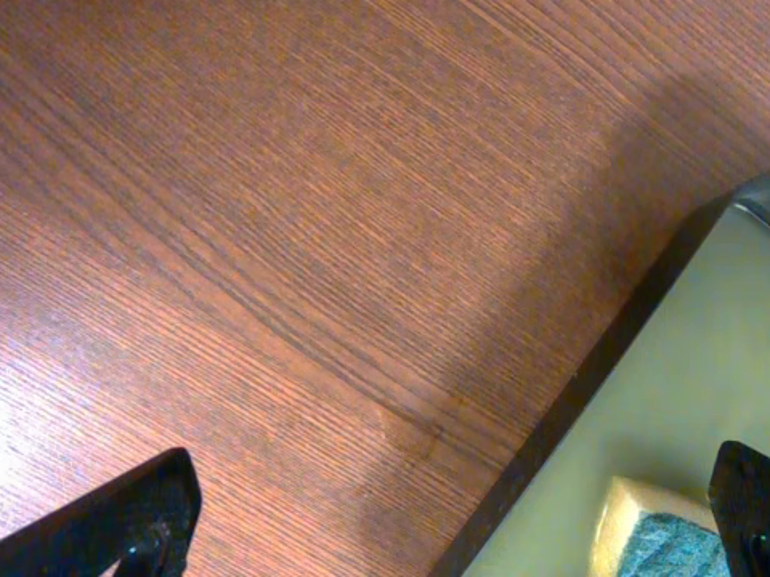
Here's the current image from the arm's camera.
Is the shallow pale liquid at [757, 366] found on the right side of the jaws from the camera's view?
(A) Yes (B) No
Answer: (A)
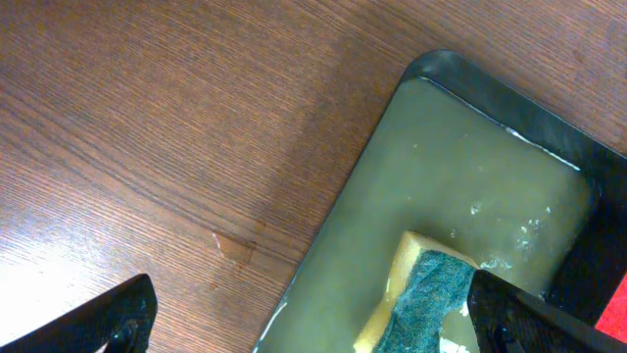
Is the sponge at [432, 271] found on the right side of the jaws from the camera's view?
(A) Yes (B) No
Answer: (A)
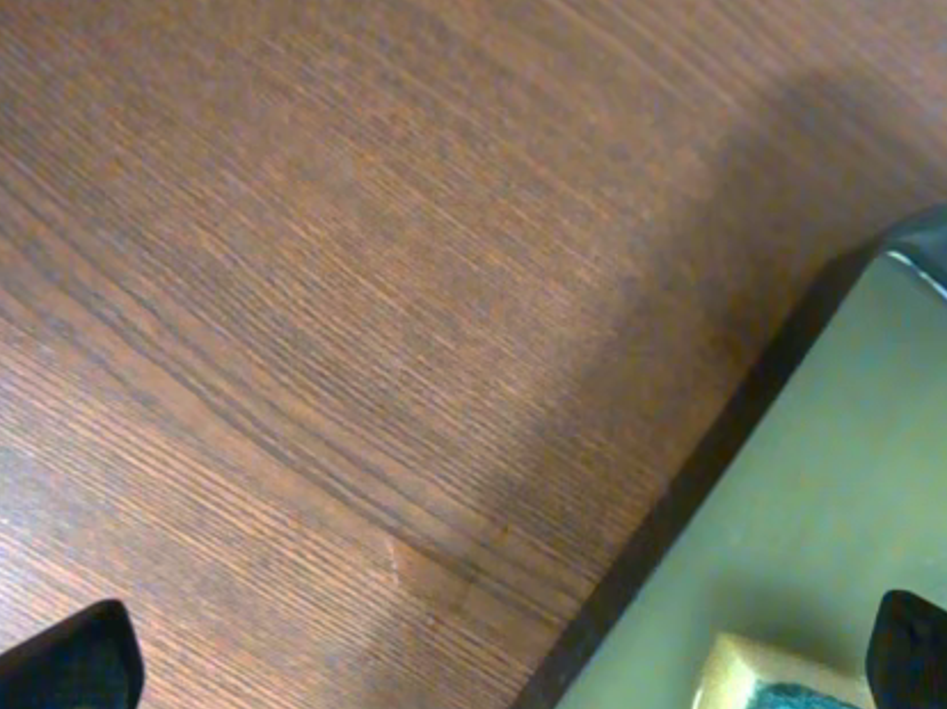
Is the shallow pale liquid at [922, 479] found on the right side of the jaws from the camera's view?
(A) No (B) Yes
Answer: (B)
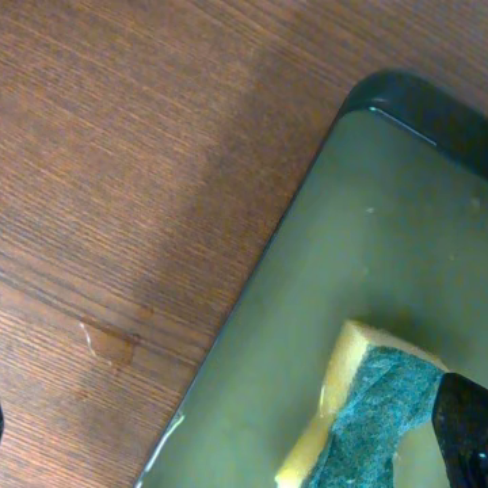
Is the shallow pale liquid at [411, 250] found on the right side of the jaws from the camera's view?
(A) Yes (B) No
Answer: (A)
